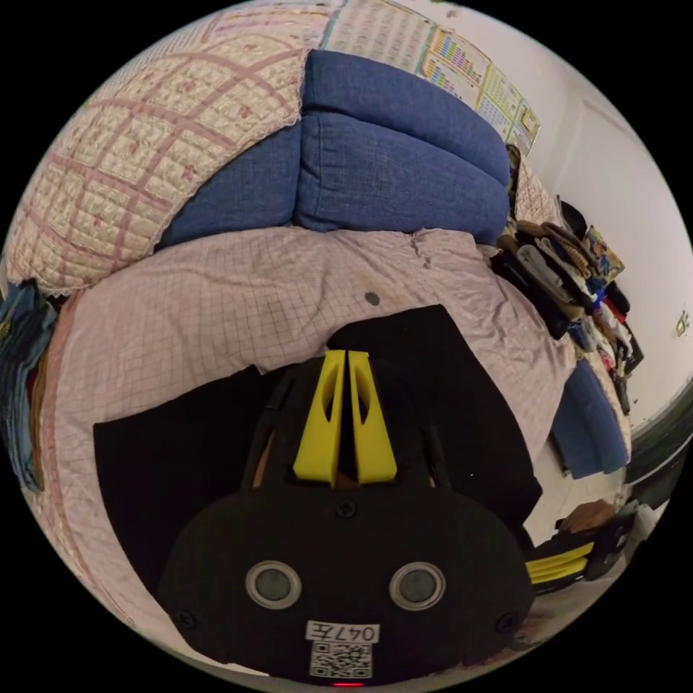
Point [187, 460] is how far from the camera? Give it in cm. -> Its depth is about 19.2 centimetres.
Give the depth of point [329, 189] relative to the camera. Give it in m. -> Point [329, 189] sits about 0.522 metres away.
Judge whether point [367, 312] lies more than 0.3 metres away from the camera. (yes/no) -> yes
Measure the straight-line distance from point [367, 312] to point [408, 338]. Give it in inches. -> Roughly 4.6 inches.
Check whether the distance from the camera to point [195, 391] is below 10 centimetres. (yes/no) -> no
